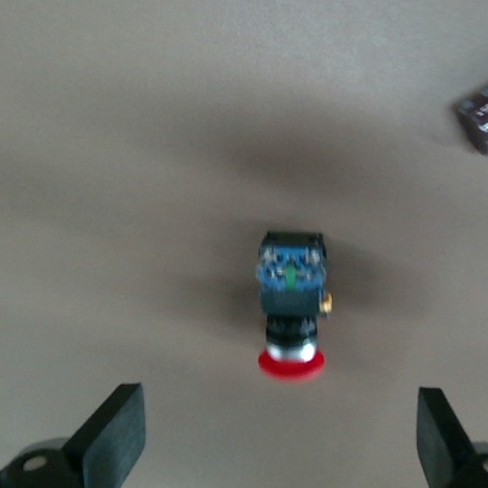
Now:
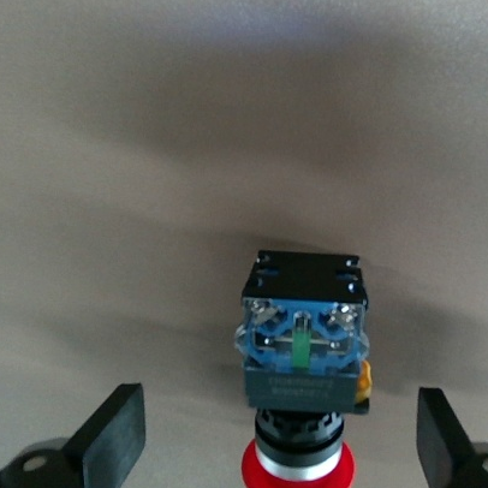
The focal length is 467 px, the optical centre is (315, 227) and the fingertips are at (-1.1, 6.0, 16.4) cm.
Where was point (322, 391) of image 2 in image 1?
[302, 302]
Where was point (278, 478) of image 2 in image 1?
[279, 361]
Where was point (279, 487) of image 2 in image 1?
[280, 367]
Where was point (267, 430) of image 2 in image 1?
[272, 329]
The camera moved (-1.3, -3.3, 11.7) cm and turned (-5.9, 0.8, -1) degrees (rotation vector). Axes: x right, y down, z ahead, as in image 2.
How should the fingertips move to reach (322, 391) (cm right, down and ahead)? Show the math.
Match in image 1: (302, 302)
Lens distortion: small
Without the rotation = (302, 302) rotated by (5.9, -0.8, 1) degrees = (295, 253)
Shift in y = 253 - 391 = -138 px
Pixels from centre = 253 - 227 = 26 px
Depth = (focal length * move down - pixels from centre * move ahead) / shift = (467 * (-3.3) - 26 * 11.7) / (-138) = (-1541.1 - 304.2) / (-138) = -1845.3 / (-138) = 13.4 cm
Right of the camera = (x - centre x) * depth / focal length = (322 - 315) * 13.4 / 467 = 0.2 cm
Down from the camera = (y - centre y) * depth / focal length = (391 - 227) * 13.4 / 467 = 4.7 cm
From the fingertips = (right, down, depth) - fingertips = (0.2, 4.7, 13.4) - (-1.1, 6.0, 16.4) = (1.3, -1.3, -3.0) cm
Would the fingertips close on that exact spot? maybe
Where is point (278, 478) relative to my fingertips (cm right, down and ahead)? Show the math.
Match in image 1: (279, 361)
Lens distortion: small
Without the rotation = (279, 361) rotated by (5.9, -0.8, 1) degrees = (271, 310)
Shift in y = 310 - 478 = -168 px
Pixels from centre = 310 - 227 = 83 px
Depth = (focal length * move down - pixels from centre * move ahead) / shift = (467 * (-3.3) - 83 * 11.7) / (-168) = (-1541.1 - 971.1) / (-168) = -2512.2 / (-168) = 15.0 cm
Right of the camera = (x - centre x) * depth / focal length = (278 - 315) * 15.0 / 467 = -1.2 cm
Down from the camera = (y - centre y) * depth / focal length = (478 - 227) * 15.0 / 467 = 8.1 cm
From the fingertips = (right, down, depth) - fingertips = (-1.2, 8.1, 15.0) - (-1.1, 6.0, 16.4) = (-0.1, 2.1, -1.4) cm
Would the fingertips close on that exact spot? no
